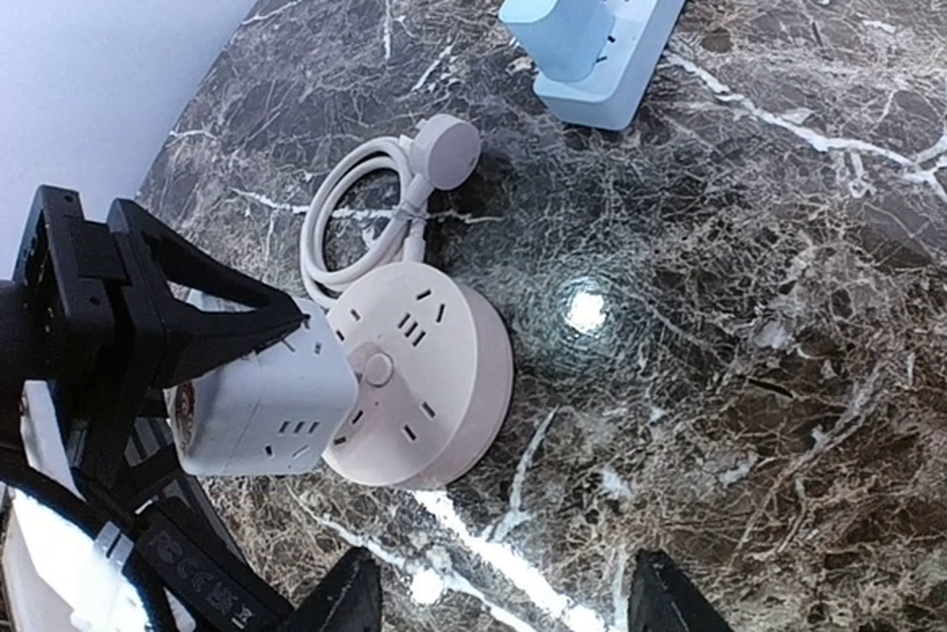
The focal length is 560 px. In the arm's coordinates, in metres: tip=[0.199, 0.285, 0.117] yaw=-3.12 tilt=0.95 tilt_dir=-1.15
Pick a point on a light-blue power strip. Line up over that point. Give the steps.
Light-blue power strip: at (594, 43)
Going straight down, the gripper lands at: (656, 540)
Gap right in the image ≈ 0.005 m, ignoring height (the point only appears left of the landing spot because of the viewpoint)
Gap up in the image ≈ 0.203 m
Image right, in the arm's axes = (cos(yaw), sin(yaw)) = (cos(-3.12), sin(-3.12)) = (-1.000, -0.022)
Image up, in the arm's axes = (-sin(yaw), cos(yaw)) = (0.022, -1.000)
Move = gap right * image right + gap up * image up = 0.005 * (-1.000, -0.022) + 0.203 * (0.022, -1.000) = (-0.001, -0.203) m
New position = tip + move = (0.199, 0.285) + (-0.001, -0.203) = (0.198, 0.082) m
Distance to move = sqrt((-0.001)^2 + (-0.203)^2) = 0.203 m
Lined up already (within 0.02 m)? 0.203 >= 0.02, so no
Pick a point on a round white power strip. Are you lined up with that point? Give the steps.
Round white power strip: at (425, 341)
Going straight down, the gripper lands at: (656, 540)
Gap right in the image ≈ -0.083 m
Gap up in the image ≈ 0.083 m
Image right, in the arm's axes = (cos(yaw), sin(yaw)) = (cos(-3.12), sin(-3.12)) = (-1.000, -0.022)
Image up, in the arm's axes = (-sin(yaw), cos(yaw)) = (0.022, -1.000)
Move = gap right * image right + gap up * image up = -0.083 * (-1.000, -0.022) + 0.083 * (0.022, -1.000) = (0.085, -0.081) m
New position = tip + move = (0.199, 0.285) + (0.085, -0.081) = (0.284, 0.204) m
Distance to move = sqrt(0.085^2 + (-0.081)^2) = 0.117 m
Lined up (within 0.02 m)? 0.117 >= 0.02, so no
